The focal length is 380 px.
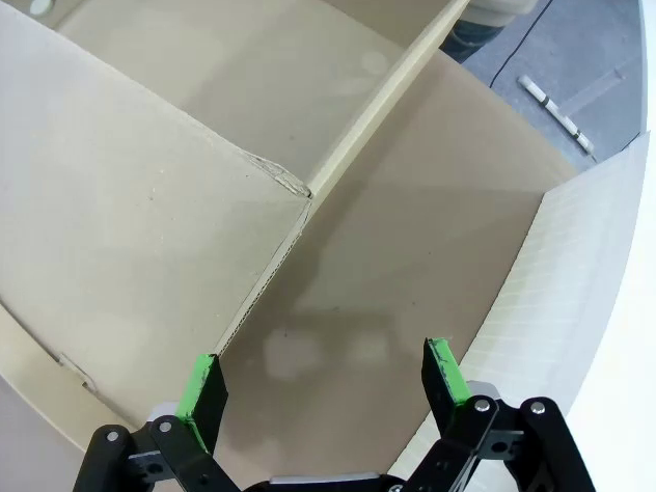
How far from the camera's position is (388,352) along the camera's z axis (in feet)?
0.785

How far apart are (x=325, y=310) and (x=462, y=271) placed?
98mm

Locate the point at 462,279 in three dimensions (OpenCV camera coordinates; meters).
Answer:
(0.093, 0.023, 0.250)

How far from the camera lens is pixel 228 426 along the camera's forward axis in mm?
228

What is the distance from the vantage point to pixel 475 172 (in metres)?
0.267

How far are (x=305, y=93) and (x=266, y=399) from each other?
21.7 cm

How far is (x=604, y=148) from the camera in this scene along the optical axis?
928 millimetres

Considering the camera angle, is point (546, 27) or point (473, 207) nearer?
point (473, 207)

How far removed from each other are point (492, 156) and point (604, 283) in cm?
16.5

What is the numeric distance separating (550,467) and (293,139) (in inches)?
9.70

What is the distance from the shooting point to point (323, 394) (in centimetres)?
23.3

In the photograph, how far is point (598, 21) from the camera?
1036 millimetres

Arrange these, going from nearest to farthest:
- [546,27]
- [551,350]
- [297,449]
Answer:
1. [551,350]
2. [297,449]
3. [546,27]

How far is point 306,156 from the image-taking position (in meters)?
0.263

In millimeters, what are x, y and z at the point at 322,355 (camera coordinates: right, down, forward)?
(-4, 71, 239)

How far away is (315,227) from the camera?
25.9cm

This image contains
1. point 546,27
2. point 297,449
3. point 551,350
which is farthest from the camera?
point 546,27

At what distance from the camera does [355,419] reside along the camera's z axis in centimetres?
22.9

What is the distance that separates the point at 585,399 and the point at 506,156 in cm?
20.5

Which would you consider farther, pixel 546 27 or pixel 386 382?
pixel 546 27

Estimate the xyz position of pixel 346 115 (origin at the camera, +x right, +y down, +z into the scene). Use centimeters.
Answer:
(1.3, -9.5, 26.4)

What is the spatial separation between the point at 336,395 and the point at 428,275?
0.101 metres

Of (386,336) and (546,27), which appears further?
(546,27)
